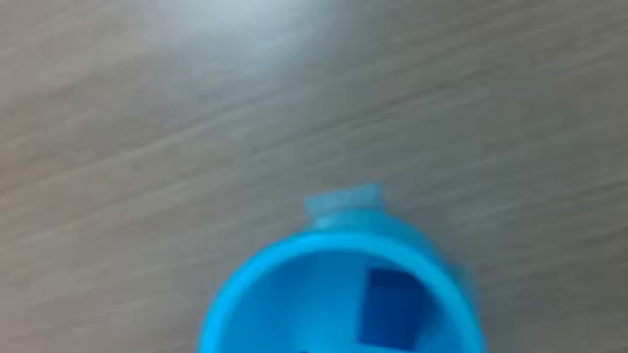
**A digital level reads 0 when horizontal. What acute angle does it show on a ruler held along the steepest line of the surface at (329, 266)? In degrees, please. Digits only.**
5

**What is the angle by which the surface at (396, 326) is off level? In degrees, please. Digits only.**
4

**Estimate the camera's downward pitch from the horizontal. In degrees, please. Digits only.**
76

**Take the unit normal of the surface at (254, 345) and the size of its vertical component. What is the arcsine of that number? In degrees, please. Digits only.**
10

